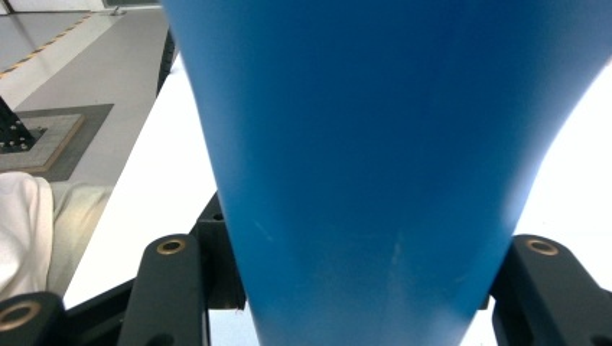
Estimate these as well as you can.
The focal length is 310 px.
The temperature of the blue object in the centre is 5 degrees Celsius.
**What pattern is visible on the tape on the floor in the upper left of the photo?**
Yellow and dark stripes

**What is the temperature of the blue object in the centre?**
5 degrees Celsius

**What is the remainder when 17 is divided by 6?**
The remainder is 5.

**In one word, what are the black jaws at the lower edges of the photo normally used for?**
Gripping

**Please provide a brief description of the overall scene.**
A smooth blue object that narrows towards the bottom fills much of the view, with black gripper parts on either side of it. Behind it is a white surface, and to the left there are a grey floor with striped tape and some pale fabric.

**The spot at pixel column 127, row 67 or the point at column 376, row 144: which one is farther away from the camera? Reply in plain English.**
The spot at pixel column 127, row 67 is deeper.

